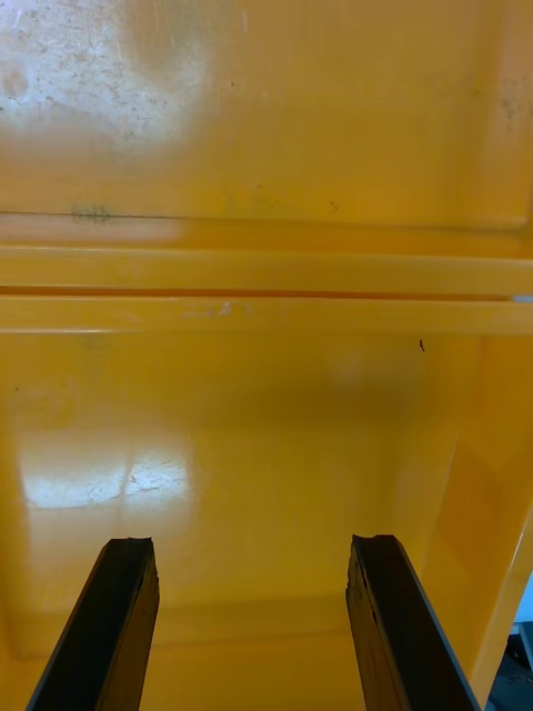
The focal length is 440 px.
dist point (168, 84) to point (34, 576)?
[A] 30.3 cm
[B] 66.0 cm
Answer: A
Depth to point (34, 288), please.
[A] 16.1 cm
[B] 119.7 cm
[C] 61.3 cm
[D] 31.4 cm
Answer: A
Please tell me whether point (510, 568) or point (389, 51) is farther from the camera.
[A] point (510, 568)
[B] point (389, 51)
Answer: A
